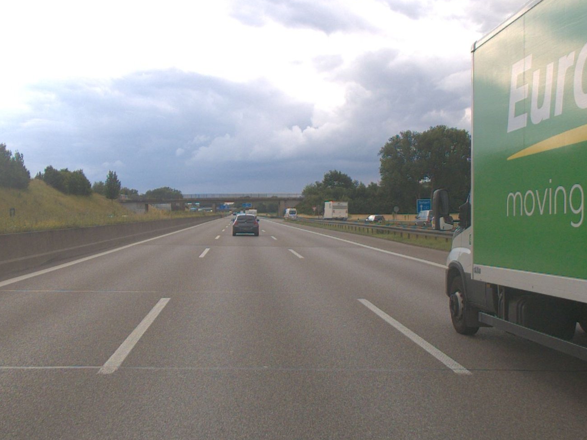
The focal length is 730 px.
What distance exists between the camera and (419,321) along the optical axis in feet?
34.2

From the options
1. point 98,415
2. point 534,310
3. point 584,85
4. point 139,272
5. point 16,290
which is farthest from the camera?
point 139,272

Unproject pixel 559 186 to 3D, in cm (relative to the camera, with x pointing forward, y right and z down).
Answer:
(613, 219, -27)

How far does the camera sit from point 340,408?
5783mm

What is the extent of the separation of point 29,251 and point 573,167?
16.3 meters

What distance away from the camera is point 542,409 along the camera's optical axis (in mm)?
5859

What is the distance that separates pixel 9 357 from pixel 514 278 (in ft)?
17.0

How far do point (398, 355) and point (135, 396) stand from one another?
3.05 m

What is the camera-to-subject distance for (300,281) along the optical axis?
16.2 meters

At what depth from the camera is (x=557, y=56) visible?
6.22m

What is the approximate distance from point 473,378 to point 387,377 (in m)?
0.82

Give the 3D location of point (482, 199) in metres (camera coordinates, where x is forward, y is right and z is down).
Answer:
(8.09, 2.07, -0.22)

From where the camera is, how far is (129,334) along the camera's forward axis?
8951 millimetres

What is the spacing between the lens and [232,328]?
9553 mm

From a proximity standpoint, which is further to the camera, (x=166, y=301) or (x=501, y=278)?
(x=166, y=301)

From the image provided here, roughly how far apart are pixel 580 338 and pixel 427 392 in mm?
1408

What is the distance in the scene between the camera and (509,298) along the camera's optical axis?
8009mm

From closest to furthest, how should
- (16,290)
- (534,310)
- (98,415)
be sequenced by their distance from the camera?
(98,415) < (534,310) < (16,290)

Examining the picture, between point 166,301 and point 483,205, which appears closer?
point 483,205

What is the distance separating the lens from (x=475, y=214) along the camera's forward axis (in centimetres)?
816

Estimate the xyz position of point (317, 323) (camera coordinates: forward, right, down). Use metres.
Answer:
(10.08, 0.33, 1.36)

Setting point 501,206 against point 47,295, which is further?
point 47,295

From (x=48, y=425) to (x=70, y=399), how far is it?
2.20 feet
